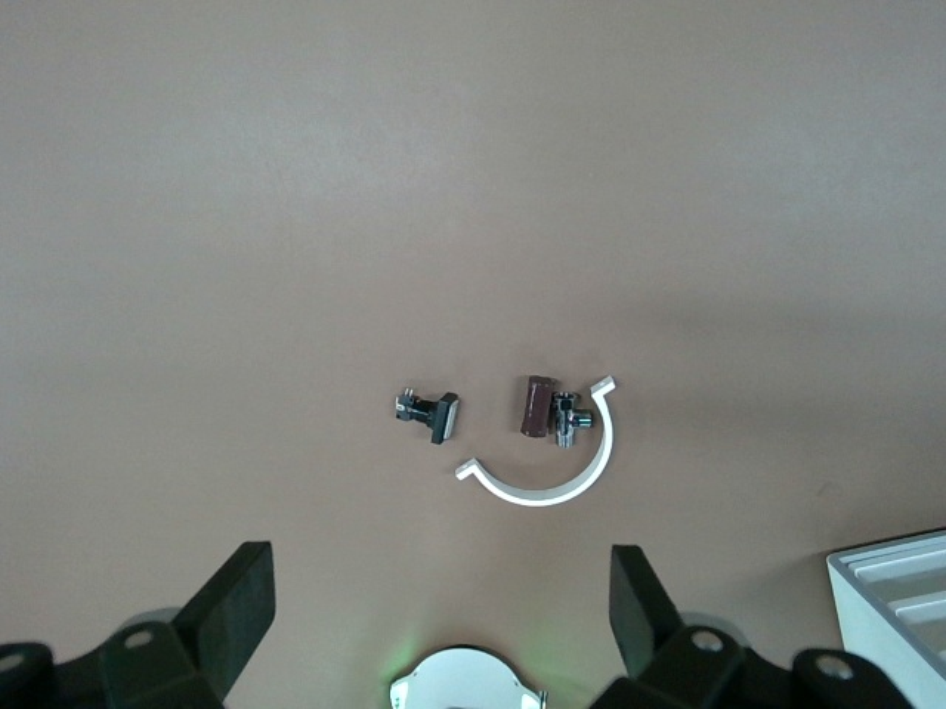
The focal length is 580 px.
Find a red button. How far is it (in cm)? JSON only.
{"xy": [534, 406], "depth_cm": 60.0}
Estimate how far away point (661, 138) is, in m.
0.552
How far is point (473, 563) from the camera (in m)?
0.678
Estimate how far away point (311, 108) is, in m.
0.567
